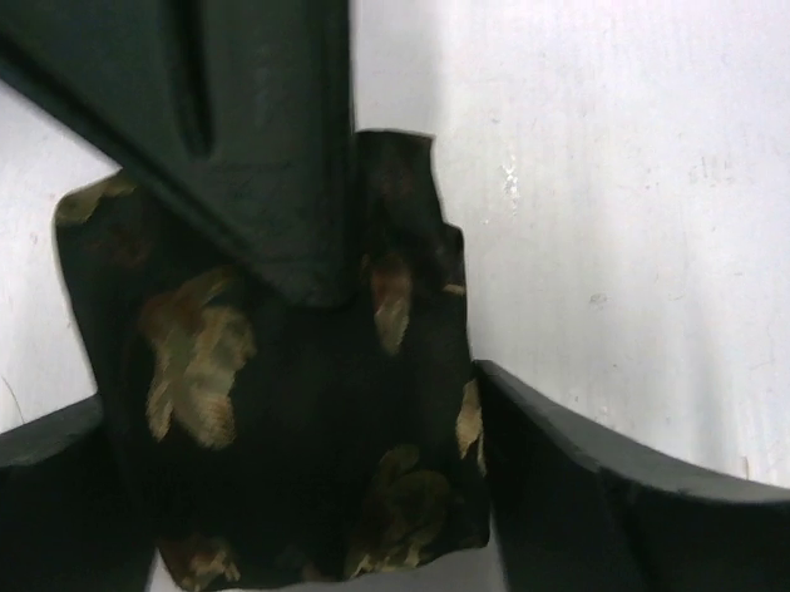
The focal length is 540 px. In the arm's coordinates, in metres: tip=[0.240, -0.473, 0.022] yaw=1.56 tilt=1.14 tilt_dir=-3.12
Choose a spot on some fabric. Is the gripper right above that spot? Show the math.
Fabric: pixel (295, 413)
Where the gripper would land: (330, 369)
Error right in the picture ≈ 0.001 m
Error up in the picture ≈ -0.016 m
Picture right, in the arm's axes = (cos(yaw), sin(yaw)) = (cos(1.56), sin(1.56)) = (0.011, 1.000)
Picture up, in the arm's axes = (-sin(yaw), cos(yaw)) = (-1.000, 0.011)
Move = error right × picture right + error up × picture up = 0.001 × (0.011, 1.000) + (-0.016) × (-1.000, 0.011) = (0.016, 0.001) m
New position = tip + move = (0.240, -0.473) + (0.016, 0.001) = (0.256, -0.472) m
Distance to move = √(0.016² + 0.001²) = 0.016 m
Lined up (within 0.02 m)? 0.016 < 0.02, so yes
